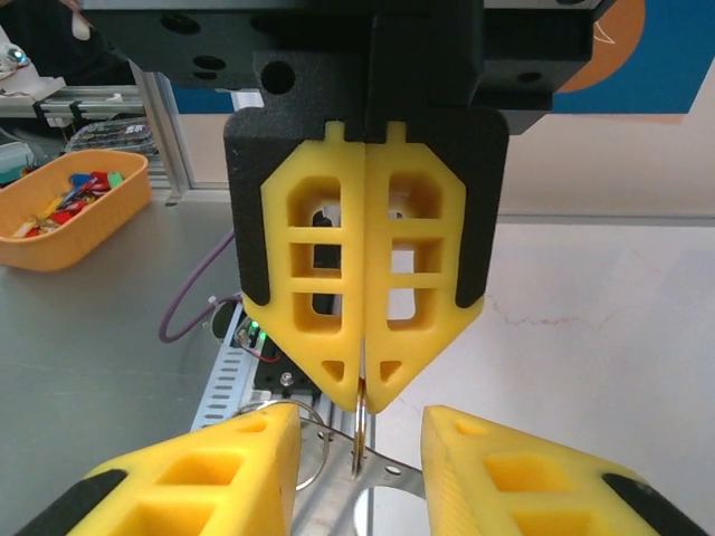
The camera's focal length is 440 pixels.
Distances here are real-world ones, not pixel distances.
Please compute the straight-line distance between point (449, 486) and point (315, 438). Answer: 35.2 cm.
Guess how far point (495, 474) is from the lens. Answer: 7.1 cm.
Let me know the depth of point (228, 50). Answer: 8.8 cm.
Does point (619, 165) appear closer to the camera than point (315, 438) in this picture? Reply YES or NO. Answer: NO.
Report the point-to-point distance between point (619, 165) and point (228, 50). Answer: 76.8 cm.
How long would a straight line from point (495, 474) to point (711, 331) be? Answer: 56.2 cm.
